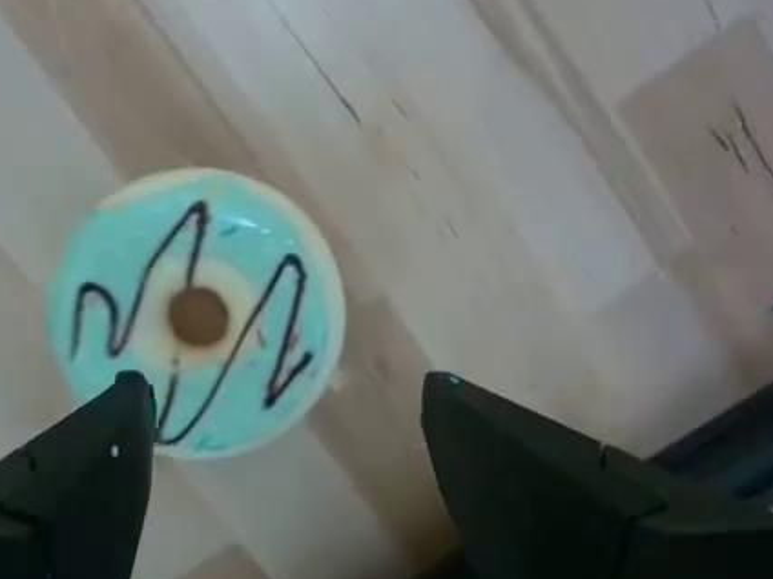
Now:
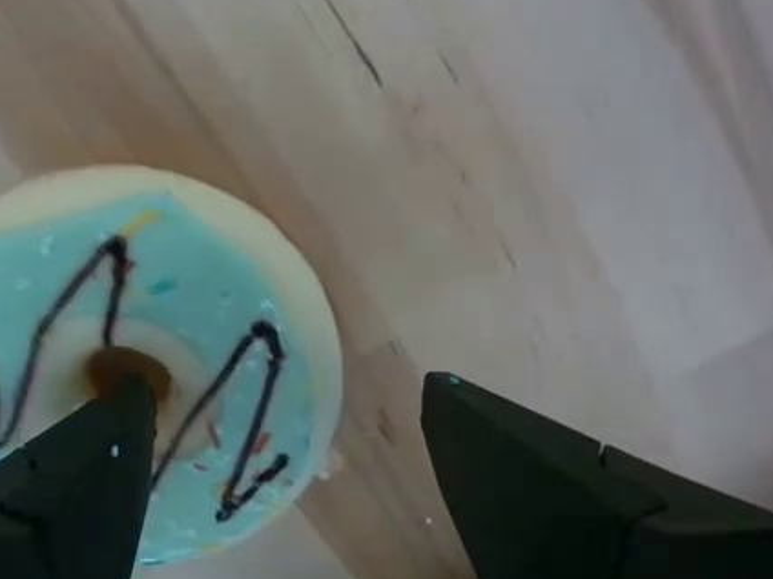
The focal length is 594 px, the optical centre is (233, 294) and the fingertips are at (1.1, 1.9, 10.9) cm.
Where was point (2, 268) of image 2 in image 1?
[127, 224]
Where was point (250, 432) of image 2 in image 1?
[286, 334]
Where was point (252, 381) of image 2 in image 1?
[286, 295]
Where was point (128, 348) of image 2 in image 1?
[201, 287]
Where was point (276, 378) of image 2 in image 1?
[302, 293]
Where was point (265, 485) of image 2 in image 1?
[297, 376]
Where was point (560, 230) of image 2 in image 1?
[486, 209]
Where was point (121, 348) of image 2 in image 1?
[196, 288]
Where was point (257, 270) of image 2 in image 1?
[287, 221]
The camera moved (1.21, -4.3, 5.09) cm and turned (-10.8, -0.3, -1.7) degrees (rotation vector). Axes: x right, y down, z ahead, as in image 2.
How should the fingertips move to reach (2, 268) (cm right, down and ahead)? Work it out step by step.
In image 1: (127, 224)
Lens distortion: small
Corrected for the turn = (127, 224) rotated by (10.8, 0.3, 1.7) degrees = (130, 103)
Parallax in y = 103 − 268 = -165 px
Pixels from centre = 103 − 294 = -191 px
Depth = (focal length × move down − pixels from centre × move ahead) / parallax = (594 × (-4.3) − (-191) × 5.09) / (-165) = (-2554.2 − (-972.19)) / (-165) = -1582.01 / (-165) = 9.6 cm
Right of the camera = (x − centre x) × depth / focal length = (2 − 233) × 9.6 / 594 = -3.7 cm
Down from the camera = (y − centre y) × depth / focal length = (268 − 294) × 9.6 / 594 = -0.4 cm
From the fingertips = (right, down, depth) − fingertips = (-3.7, -0.4, 9.6) − (1.1, 1.9, 10.9) = (-4.8, -2.3, -1.3) cm
Would closing now pinch that exact spot? no
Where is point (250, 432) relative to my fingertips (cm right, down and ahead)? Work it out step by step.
In image 1: (286, 334)
Lens distortion: small
Corrected for the turn = (286, 334) rotated by (10.8, 0.3, 1.7) degrees = (290, 223)
Parallax in y = 223 − 432 = -209 px
Pixels from centre = 223 − 294 = -71 px
Depth = (focal length × move down − pixels from centre × move ahead) / parallax = (594 × (-4.3) − (-71) × 5.09) / (-209) = (-2554.2 − (-361.39)) / (-209) = -2192.81 / (-209) = 10.5 cm
Right of the camera = (x − centre x) × depth / focal length = (250 − 233) × 10.5 / 594 = 0.3 cm
Down from the camera = (y − centre y) × depth / focal length = (432 − 294) × 10.5 / 594 = 2.4 cm
From the fingertips = (right, down, depth) − fingertips = (0.3, 2.4, 10.5) − (1.1, 1.9, 10.9) = (-0.8, 0.5, -0.4) cm
Would closing now pinch that exact spot? yes
